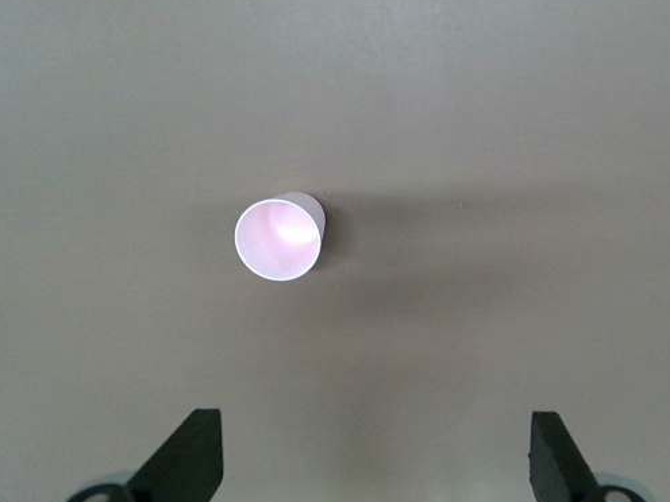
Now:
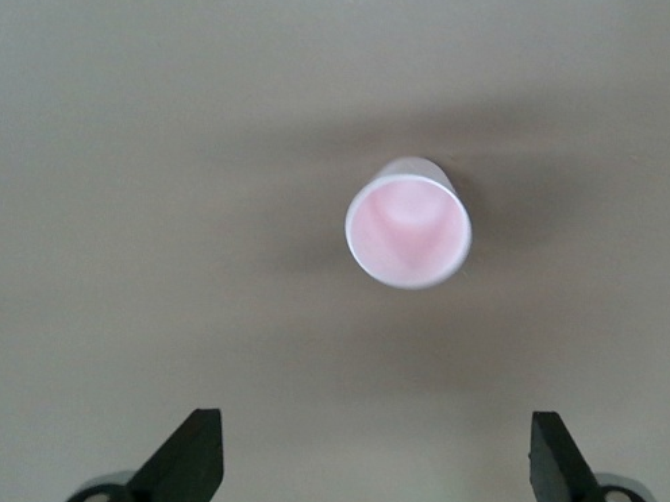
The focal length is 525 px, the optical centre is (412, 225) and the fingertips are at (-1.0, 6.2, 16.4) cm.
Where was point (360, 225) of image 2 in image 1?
[248, 233]
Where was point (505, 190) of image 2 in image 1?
[363, 220]
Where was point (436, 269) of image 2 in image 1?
[300, 270]
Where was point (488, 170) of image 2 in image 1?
[353, 205]
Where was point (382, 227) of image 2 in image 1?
[270, 239]
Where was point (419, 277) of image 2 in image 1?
[288, 275]
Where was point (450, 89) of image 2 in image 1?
[328, 146]
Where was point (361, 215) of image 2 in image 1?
[249, 225]
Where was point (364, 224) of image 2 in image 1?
[251, 233]
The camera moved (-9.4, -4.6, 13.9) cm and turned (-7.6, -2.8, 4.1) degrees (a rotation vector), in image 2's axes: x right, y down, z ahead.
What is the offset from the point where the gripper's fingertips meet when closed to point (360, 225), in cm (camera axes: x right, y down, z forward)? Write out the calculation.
Same point in image 1: (248, 233)
Lens distortion: small
With the camera's turn undone = (248, 233) rotated by (7.6, 2.8, -4.1) degrees = (273, 174)
Disparity in x = 273 − 360 = -87 px
Pixels from centre = 273 − 412 = -139 px
Depth = (focal length × move right − pixels from centre × move ahead) ÷ disparity = (525 × (-9.4) − (-139) × 13.9) ÷ (-87) = (-4935 − (-1932.1)) ÷ (-87) = -3002.9 ÷ (-87) = 34.5 cm
Right of the camera = (x − centre x) × depth ÷ focal length = (360 − 412) × 34.5 ÷ 525 = -3.4 cm
Down from the camera = (y − centre y) × depth ÷ focal length = (225 − 225) × 34.5 ÷ 525 = 0.0 cm
From the fingertips = (right, down, depth) − fingertips = (-3.4, 0.0, 34.5) − (-1.0, 6.2, 16.4) = (-2.4, -6.2, 18.1) cm
Between the fingers? no
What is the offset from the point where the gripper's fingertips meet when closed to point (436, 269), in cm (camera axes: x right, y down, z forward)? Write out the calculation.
Same point in image 1: (300, 270)
Lens distortion: small
With the camera's turn undone = (300, 270) rotated by (7.6, 2.8, -4.1) degrees = (328, 207)
Disparity in x = 328 − 436 = -108 px
Pixels from centre = 328 − 412 = -84 px
Depth = (focal length × move right − pixels from centre × move ahead) ÷ disparity = (525 × (-9.4) − (-84) × 13.9) ÷ (-108) = (-4935 − (-1167.6)) ÷ (-108) = -3767.4 ÷ (-108) = 34.9 cm
Right of the camera = (x − centre x) × depth ÷ focal length = (436 − 412) × 34.9 ÷ 525 = 1.6 cm
Down from the camera = (y − centre y) × depth ÷ focal length = (269 − 225) × 34.9 ÷ 525 = 2.9 cm
From the fingertips = (right, down, depth) − fingertips = (1.6, 2.9, 34.9) − (-1.0, 6.2, 16.4) = (2.6, -3.3, 18.5) cm
Between the fingers? no
